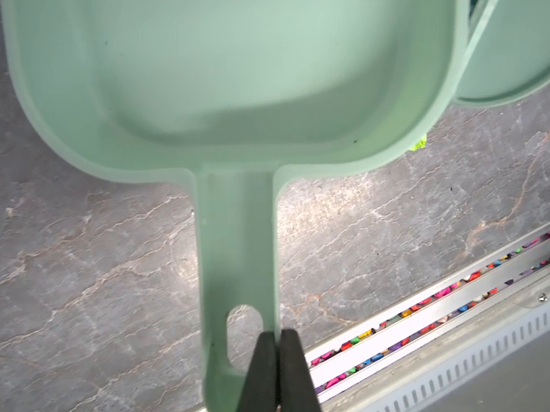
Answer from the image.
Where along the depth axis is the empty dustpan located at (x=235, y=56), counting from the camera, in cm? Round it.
The empty dustpan located at (x=235, y=56) sits about 12 centimeters away.
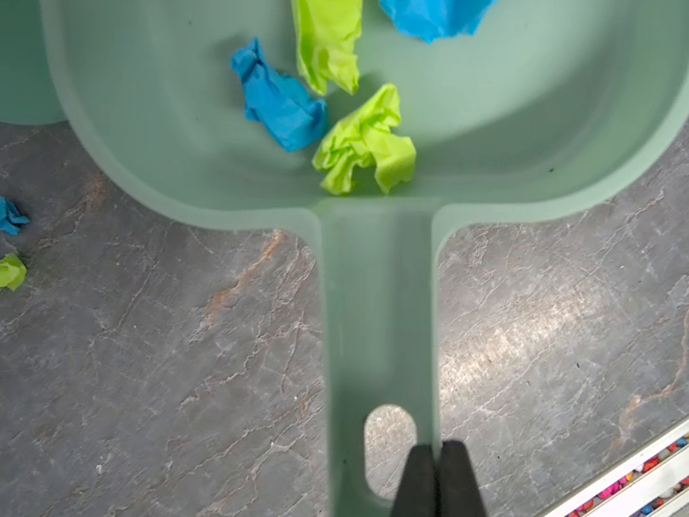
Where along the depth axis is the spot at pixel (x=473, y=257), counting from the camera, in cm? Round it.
The spot at pixel (x=473, y=257) sits about 27 centimeters away.
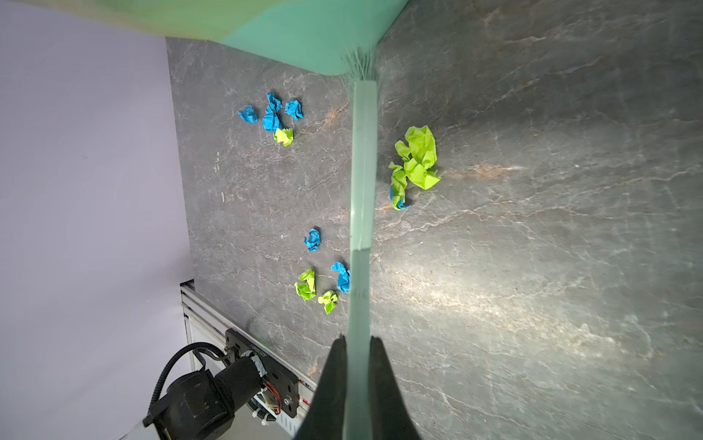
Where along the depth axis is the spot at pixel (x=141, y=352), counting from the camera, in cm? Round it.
The spot at pixel (x=141, y=352) sits about 58 centimeters away.
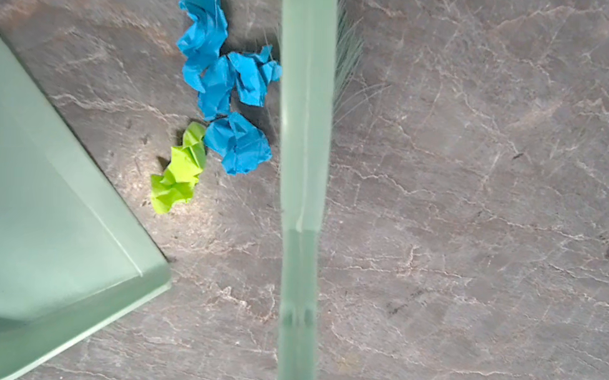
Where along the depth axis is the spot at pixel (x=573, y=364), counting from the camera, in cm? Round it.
The spot at pixel (x=573, y=364) sits about 33 centimeters away.
